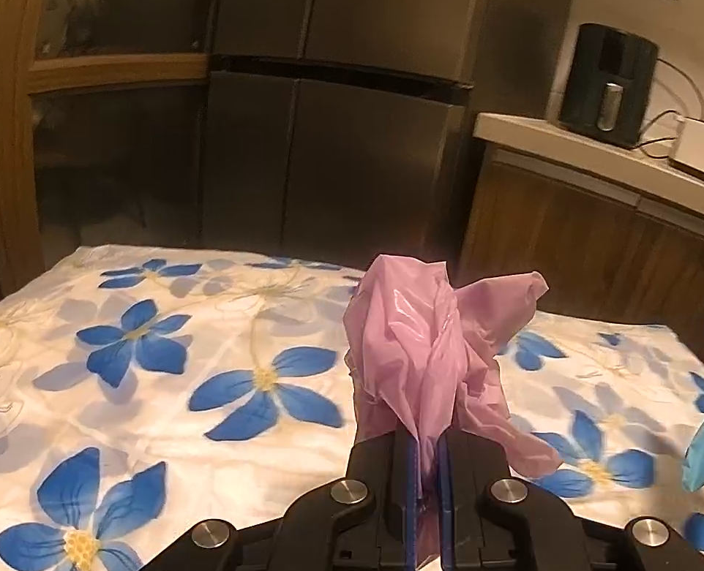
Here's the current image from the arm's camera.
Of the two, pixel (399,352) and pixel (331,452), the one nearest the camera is pixel (399,352).
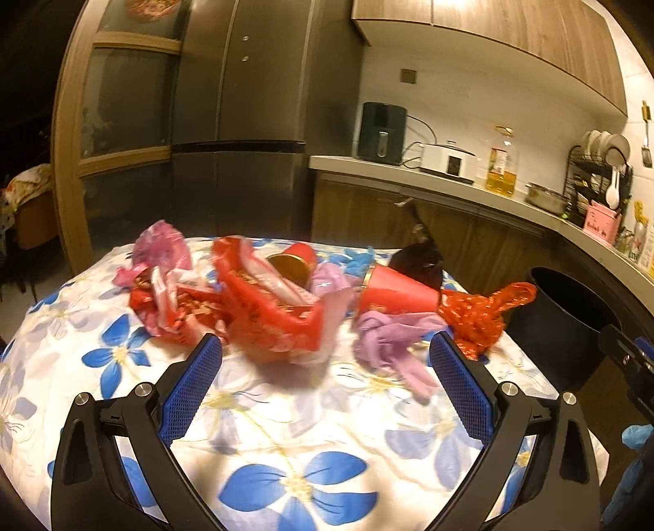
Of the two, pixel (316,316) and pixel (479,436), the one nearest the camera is pixel (479,436).
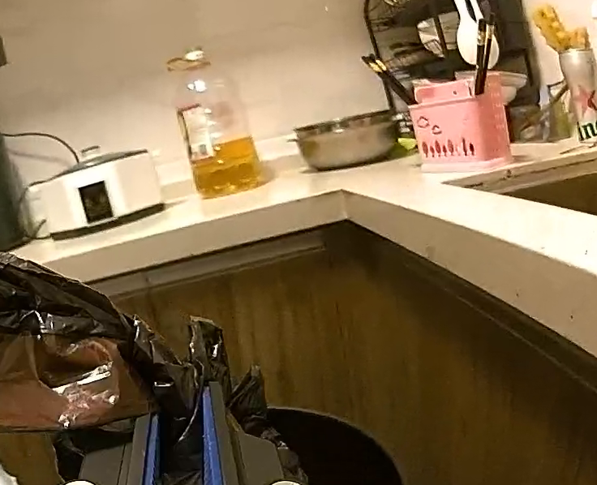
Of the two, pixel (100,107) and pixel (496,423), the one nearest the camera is pixel (496,423).
